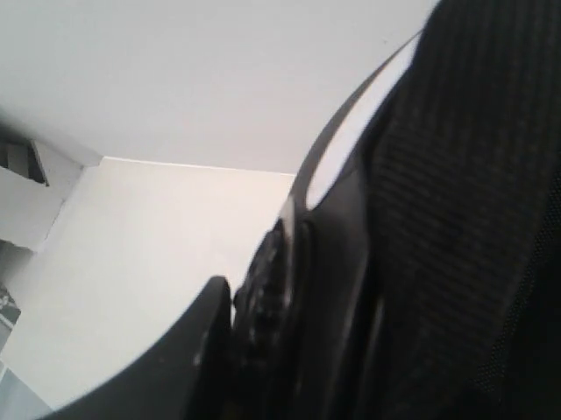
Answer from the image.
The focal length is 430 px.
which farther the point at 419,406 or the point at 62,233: the point at 62,233
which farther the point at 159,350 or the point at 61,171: the point at 61,171
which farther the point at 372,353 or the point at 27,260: the point at 27,260
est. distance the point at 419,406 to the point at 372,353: 1.1 centimetres
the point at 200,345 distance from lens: 8.1 centimetres
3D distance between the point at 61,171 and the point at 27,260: 46.0 centimetres
